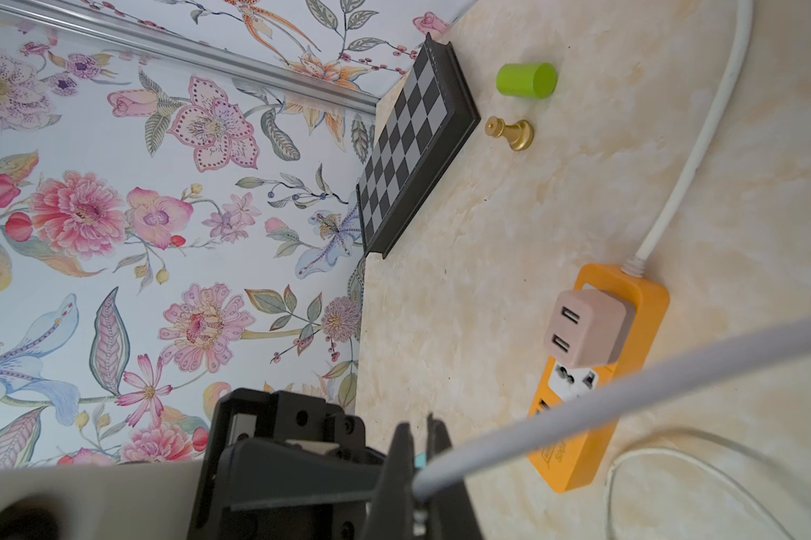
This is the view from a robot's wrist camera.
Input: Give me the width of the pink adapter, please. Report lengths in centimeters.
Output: 5.0
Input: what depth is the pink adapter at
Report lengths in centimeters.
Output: 20.9
